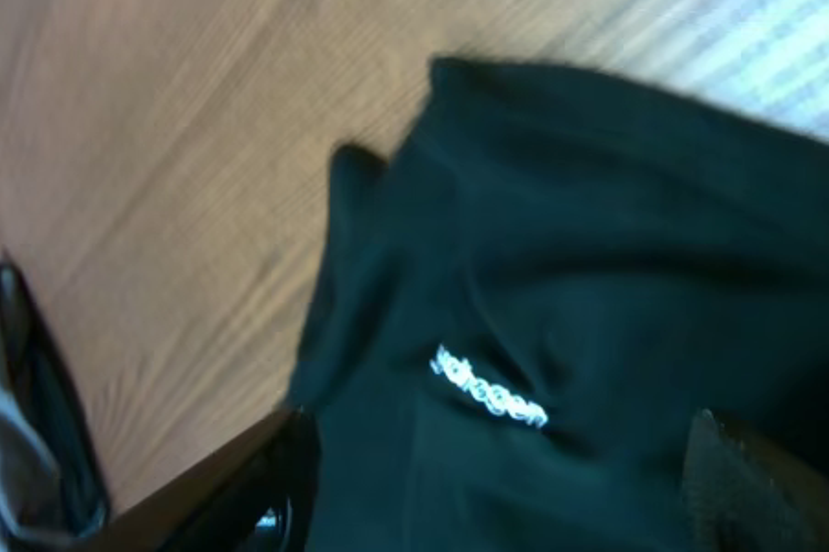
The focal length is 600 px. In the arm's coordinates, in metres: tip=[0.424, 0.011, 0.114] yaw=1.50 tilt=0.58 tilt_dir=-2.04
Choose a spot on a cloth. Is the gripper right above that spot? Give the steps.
Cloth: at (655, 261)
Where the gripper would land: (687, 265)
Offset right in the picture ≈ -0.011 m
Offset up in the picture ≈ -0.001 m
Picture right, in the arm's axes = (cos(yaw), sin(yaw)) = (cos(1.50), sin(1.50)) = (0.071, 0.997)
Picture up, in the arm's axes = (-sin(yaw), cos(yaw)) = (-0.997, 0.071)
Move = offset right × picture right + offset up × picture up = -0.011 × (0.071, 0.997) + (-0.001) × (-0.997, 0.071) = (0.000, -0.011) m
New position = tip + move = (0.424, 0.011) + (0.000, -0.011) = (0.424, 0.000) m
Distance to move = √(0.000² + (-0.011)²) = 0.011 m
Lined up (within 0.02 m)? 0.011 < 0.02, so yes
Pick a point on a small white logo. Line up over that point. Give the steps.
Small white logo: at (508, 404)
Where the gripper would land: (687, 265)
Offset right in the picture ≈ -0.061 m
Offset up in the picture ≈ -0.062 m
Picture right, in the arm's axes = (cos(yaw), sin(yaw)) = (cos(1.50), sin(1.50)) = (0.071, 0.997)
Picture up, in the arm's axes = (-sin(yaw), cos(yaw)) = (-0.997, 0.071)
Move = offset right × picture right + offset up × picture up = -0.061 × (0.071, 0.997) + (-0.062) × (-0.997, 0.071) = (0.057, -0.065) m
New position = tip + move = (0.424, 0.011) + (0.057, -0.065) = (0.481, -0.054) m
Distance to move = √(0.057² + (-0.065)²) = 0.086 m
Lined up to begin with (within 0.02 m)? 0.086 ≥ 0.02, so no
